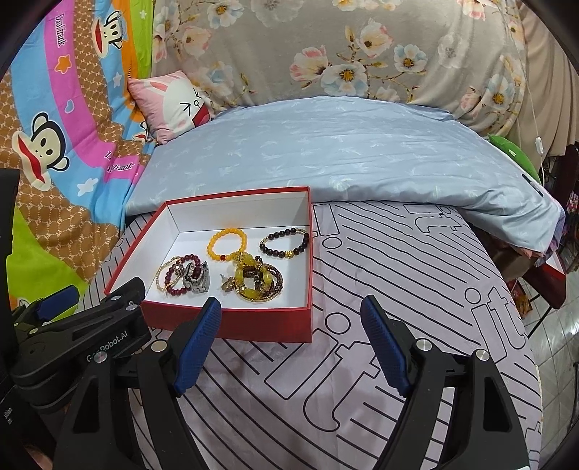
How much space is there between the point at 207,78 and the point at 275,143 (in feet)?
2.347

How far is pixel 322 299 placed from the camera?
23.6 centimetres

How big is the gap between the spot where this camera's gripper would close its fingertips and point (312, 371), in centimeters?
9.6

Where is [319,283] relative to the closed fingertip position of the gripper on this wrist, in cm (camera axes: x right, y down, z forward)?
(3.2, 0.9, 12.1)

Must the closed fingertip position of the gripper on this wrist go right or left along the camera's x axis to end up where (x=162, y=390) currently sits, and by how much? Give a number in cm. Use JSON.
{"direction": "left", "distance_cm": 4.1}

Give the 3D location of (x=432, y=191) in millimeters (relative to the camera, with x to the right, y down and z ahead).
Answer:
(248, -90, 329)

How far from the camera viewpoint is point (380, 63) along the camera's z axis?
0.703 m

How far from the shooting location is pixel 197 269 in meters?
0.274

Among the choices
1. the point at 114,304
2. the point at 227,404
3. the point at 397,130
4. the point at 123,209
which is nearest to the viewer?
the point at 114,304

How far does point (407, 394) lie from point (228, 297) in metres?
0.221

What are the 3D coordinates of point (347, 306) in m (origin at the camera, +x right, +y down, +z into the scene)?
(0.060, 0.067, 0.225)

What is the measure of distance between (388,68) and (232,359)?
1.157m

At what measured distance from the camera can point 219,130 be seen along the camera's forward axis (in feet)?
2.307

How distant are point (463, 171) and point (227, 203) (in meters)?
0.502

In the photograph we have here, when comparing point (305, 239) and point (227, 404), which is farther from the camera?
point (305, 239)

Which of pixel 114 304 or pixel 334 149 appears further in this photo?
pixel 334 149

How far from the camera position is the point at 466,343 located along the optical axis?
0.163m

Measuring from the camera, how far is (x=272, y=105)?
884mm

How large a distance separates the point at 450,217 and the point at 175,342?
16.31 inches

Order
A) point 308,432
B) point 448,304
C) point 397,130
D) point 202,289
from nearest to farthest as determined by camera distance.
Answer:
point 308,432 < point 448,304 < point 202,289 < point 397,130

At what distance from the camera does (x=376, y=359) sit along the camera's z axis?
0.584 feet

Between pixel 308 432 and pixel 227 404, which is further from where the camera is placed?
pixel 227 404

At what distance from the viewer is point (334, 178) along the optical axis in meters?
0.353

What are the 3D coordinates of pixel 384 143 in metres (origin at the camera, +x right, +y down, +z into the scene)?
(0.235, -0.250, 0.488)

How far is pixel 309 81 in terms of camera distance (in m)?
0.835

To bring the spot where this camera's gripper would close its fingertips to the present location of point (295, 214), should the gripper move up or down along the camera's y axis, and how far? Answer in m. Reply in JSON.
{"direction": "up", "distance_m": 0.078}

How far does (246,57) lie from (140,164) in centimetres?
68.2
